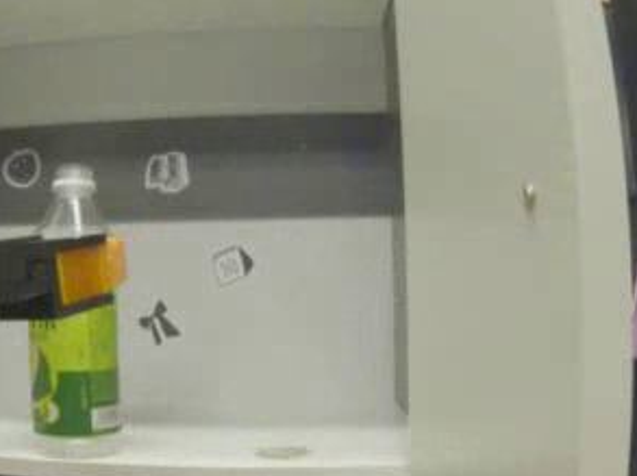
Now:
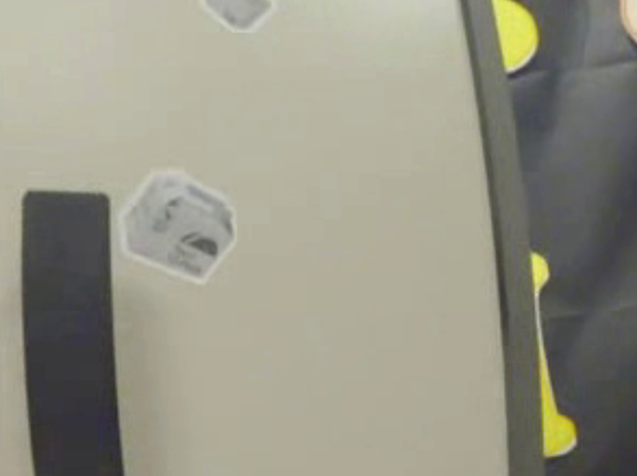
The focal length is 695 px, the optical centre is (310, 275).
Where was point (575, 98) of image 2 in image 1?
hidden
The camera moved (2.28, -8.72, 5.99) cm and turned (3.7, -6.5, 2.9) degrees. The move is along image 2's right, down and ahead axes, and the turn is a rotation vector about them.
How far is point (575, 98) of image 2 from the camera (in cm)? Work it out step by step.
In image 1: hidden, so can't triangulate
Estimated depth ≈ 85.6 cm
